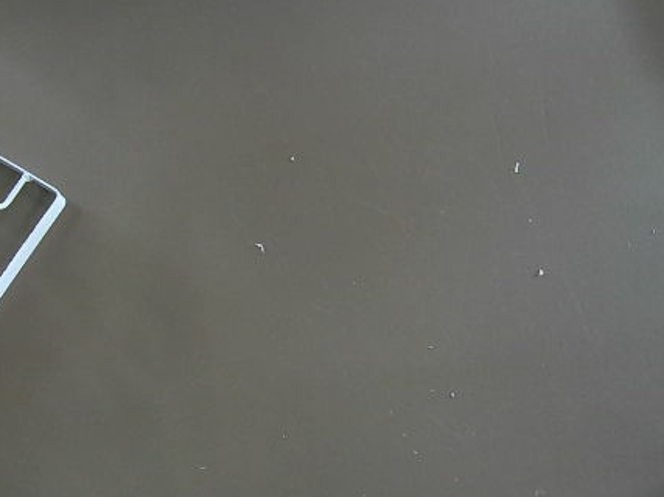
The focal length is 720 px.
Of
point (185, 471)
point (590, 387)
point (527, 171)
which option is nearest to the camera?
point (185, 471)

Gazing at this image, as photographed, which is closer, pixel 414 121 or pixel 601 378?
pixel 601 378

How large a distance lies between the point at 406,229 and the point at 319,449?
0.148 meters

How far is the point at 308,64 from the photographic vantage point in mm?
491

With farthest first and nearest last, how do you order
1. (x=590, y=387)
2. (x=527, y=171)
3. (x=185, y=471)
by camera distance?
1. (x=527, y=171)
2. (x=590, y=387)
3. (x=185, y=471)

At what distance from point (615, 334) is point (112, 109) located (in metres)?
0.352

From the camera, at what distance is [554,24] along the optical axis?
51.0cm

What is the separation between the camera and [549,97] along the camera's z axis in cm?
49.6

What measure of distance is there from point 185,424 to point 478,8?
0.341 m

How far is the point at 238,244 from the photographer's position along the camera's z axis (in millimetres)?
456

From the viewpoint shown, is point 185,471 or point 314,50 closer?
point 185,471

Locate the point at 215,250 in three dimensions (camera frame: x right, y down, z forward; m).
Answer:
(-0.074, 0.001, 0.454)

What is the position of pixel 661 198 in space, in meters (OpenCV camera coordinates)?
(0.214, -0.033, 0.483)

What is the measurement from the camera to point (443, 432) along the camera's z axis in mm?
437

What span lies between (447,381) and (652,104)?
236mm

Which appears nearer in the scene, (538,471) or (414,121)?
(538,471)

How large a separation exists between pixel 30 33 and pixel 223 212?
0.184 meters

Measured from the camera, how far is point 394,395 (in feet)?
1.444

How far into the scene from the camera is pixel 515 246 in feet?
1.537

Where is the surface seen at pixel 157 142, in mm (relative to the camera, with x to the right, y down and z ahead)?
(-114, -70, 470)

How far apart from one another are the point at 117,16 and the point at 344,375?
0.942ft

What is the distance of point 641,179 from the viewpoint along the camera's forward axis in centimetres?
48.6

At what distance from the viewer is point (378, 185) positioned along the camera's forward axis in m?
0.473
